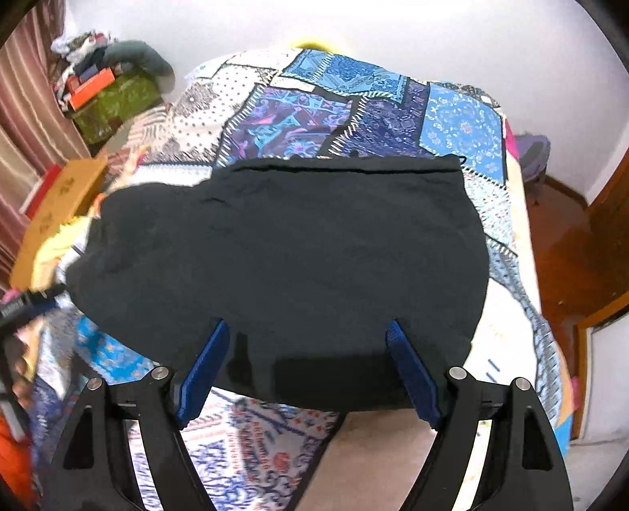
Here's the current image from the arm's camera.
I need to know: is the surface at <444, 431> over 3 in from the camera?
no
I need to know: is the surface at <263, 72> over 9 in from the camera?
yes
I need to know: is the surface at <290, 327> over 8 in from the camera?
no
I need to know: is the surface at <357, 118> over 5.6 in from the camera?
yes
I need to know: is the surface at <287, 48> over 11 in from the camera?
yes
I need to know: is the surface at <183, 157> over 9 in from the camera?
yes
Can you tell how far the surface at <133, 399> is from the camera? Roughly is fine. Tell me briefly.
2 in.
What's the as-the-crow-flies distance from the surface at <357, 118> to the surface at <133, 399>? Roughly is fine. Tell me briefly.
About 17 in apart.
